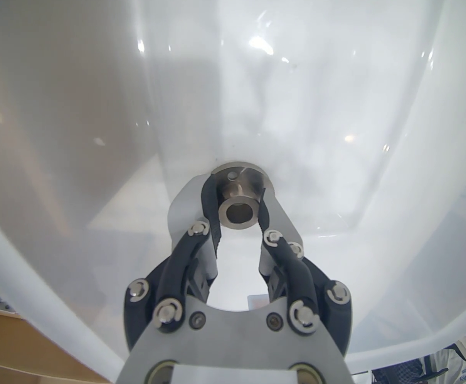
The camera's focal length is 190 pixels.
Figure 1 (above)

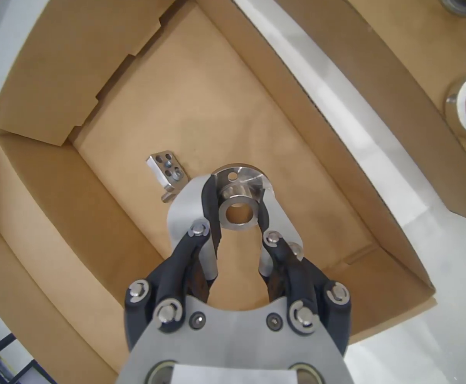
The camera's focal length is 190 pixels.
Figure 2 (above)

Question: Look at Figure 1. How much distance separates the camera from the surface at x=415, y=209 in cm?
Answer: The camera is 16.5 cm from the surface at x=415, y=209.

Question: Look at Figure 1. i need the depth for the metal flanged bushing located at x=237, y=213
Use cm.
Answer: The depth is 13.5 cm.

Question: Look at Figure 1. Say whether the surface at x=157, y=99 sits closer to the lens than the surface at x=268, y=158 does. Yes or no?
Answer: Yes.

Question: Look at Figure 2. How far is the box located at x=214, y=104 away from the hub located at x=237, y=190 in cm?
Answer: ~8.1 cm

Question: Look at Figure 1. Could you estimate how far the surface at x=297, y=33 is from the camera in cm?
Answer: 9.2 cm or so.

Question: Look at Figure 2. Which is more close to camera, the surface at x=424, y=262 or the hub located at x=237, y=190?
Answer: Should be the hub located at x=237, y=190.

